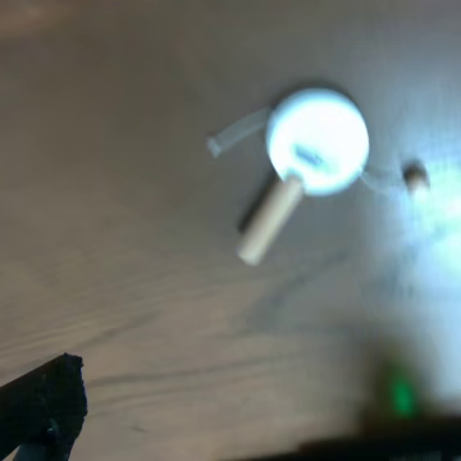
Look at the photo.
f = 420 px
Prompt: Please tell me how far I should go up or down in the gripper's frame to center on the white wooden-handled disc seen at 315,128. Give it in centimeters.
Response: 2.8 cm up

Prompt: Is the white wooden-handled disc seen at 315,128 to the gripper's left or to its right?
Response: right

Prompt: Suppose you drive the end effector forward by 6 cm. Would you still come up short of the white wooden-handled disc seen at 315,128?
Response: yes

